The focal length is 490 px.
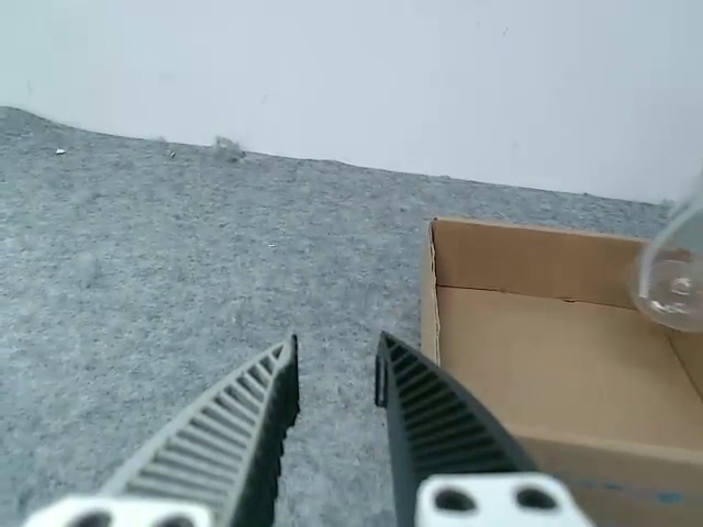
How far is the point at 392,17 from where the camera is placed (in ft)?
1.488

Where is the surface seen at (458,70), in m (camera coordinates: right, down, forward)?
(0.104, -0.191, 0.475)

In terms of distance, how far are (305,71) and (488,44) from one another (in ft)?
0.583

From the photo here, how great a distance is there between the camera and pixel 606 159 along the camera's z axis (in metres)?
0.499

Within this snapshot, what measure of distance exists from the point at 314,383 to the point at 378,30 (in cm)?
34.2

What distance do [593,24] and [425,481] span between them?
46.6 cm

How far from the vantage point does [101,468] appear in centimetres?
24.7

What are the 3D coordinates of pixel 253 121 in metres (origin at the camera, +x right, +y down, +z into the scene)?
(-0.108, -0.166, 0.551)

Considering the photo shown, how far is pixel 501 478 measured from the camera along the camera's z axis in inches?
3.07

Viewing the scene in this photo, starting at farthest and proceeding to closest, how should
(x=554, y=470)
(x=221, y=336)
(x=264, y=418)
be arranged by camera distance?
(x=221, y=336) > (x=554, y=470) > (x=264, y=418)

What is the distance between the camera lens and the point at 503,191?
50.2cm

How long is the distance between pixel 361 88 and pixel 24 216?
32.8cm

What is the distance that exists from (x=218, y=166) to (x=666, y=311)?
0.397m

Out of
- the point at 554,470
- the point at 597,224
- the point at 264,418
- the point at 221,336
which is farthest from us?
the point at 597,224

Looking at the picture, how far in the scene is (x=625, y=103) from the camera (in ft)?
1.517

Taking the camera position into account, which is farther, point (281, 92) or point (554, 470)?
point (281, 92)

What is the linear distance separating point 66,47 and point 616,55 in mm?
547

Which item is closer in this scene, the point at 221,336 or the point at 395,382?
the point at 395,382

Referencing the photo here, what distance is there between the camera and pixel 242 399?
10.3 cm

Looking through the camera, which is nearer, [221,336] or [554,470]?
[554,470]

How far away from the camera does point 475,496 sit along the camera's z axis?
7.1 centimetres

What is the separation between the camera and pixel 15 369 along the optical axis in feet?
0.961

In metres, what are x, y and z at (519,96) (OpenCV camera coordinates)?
(0.163, -0.169, 0.480)
